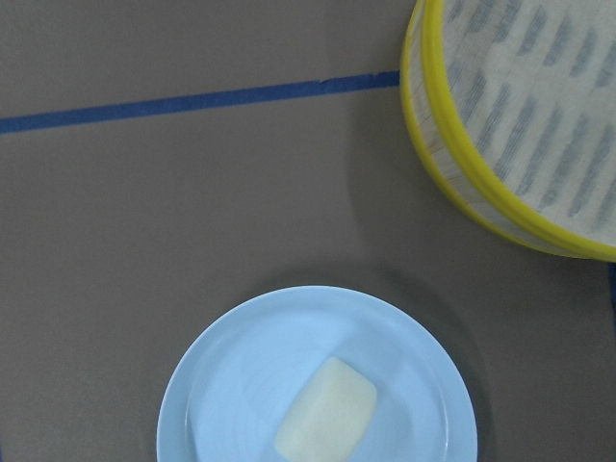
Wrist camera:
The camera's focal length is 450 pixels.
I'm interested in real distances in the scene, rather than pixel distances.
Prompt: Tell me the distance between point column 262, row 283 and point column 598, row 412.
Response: approx 0.218 m

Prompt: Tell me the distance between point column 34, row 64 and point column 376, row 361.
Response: approx 0.276 m

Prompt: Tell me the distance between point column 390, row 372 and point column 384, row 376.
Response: approx 0.004 m

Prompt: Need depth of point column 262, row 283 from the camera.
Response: Approximately 0.273 m.

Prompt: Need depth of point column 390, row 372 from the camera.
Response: The depth is 0.260 m.

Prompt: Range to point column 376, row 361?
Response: Point column 376, row 361 sits about 0.260 m away.

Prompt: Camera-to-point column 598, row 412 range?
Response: Around 0.269 m.

